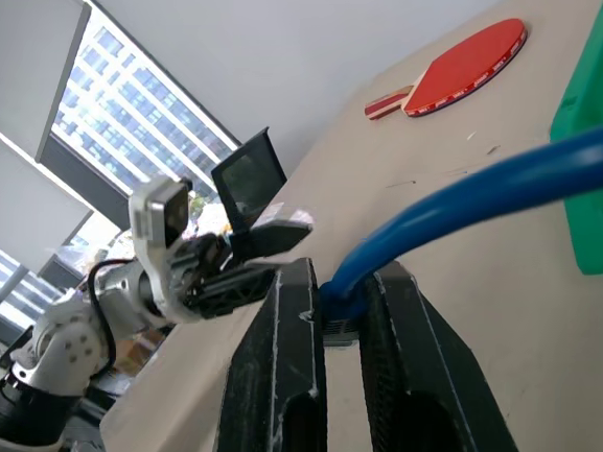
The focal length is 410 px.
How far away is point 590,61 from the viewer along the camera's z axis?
18.5cm

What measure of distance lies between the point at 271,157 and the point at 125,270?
26.22 inches

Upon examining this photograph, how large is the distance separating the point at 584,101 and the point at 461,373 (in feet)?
0.55

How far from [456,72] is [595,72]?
1.067ft

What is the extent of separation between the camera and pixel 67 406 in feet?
1.05

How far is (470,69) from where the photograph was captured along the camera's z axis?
1.502 feet

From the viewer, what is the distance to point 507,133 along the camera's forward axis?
0.33 metres

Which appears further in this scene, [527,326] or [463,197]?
[527,326]

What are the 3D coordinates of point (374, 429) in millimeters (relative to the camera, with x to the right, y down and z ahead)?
(12, 34, 69)

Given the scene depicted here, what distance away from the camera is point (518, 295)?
212mm

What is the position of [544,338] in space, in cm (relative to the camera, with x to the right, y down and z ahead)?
(11.0, 5.1, 18.6)

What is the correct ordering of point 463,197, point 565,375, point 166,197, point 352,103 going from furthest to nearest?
1. point 352,103
2. point 166,197
3. point 565,375
4. point 463,197

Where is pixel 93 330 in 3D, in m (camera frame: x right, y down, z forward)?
(-0.166, 0.083, 0.324)

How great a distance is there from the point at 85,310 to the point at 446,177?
31.5 centimetres

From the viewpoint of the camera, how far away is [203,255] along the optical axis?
11.88 inches

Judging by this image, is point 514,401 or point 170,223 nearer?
point 514,401

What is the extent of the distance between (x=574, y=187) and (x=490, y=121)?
13.78 inches

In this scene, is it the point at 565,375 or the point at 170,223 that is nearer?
the point at 565,375

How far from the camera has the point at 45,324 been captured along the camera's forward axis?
1.033ft

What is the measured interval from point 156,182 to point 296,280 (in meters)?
0.23

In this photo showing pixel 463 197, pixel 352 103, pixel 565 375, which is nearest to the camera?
pixel 463 197

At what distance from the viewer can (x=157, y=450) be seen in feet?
1.25

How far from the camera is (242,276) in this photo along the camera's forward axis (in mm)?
274
